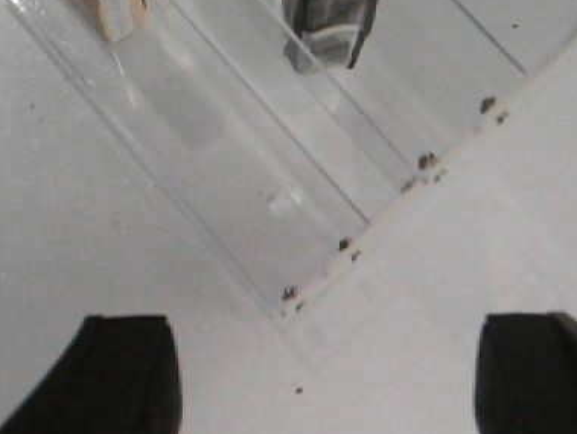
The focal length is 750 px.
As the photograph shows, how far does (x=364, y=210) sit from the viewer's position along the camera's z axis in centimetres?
34.0

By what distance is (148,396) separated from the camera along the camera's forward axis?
0.099 metres

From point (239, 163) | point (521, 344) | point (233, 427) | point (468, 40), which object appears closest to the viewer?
point (521, 344)

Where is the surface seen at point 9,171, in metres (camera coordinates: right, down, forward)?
(-0.121, -0.020, 0.331)

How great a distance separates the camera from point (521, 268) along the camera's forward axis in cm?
34.0

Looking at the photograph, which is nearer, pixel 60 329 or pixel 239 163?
pixel 60 329

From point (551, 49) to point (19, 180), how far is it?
10.22 inches

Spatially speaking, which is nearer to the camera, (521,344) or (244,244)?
(521,344)

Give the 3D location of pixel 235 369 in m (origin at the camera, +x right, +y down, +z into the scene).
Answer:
(-0.022, 0.064, 0.321)

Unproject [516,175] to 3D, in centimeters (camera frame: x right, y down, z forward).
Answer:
(10.7, -1.9, 35.0)

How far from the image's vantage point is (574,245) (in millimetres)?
344

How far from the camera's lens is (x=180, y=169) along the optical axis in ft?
1.106

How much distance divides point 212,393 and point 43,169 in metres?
0.121

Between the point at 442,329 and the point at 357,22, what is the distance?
156 mm

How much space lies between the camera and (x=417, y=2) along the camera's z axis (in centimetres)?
36.7

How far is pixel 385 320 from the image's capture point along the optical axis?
33.0 cm

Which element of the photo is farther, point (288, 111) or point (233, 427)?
point (288, 111)

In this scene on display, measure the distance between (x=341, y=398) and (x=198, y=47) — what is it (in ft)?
0.562

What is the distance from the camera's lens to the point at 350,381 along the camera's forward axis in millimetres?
323

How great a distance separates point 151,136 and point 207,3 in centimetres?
7.2

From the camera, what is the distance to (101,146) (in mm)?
337

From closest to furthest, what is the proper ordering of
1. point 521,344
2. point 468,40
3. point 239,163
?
point 521,344
point 239,163
point 468,40

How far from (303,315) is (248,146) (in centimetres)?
8.0
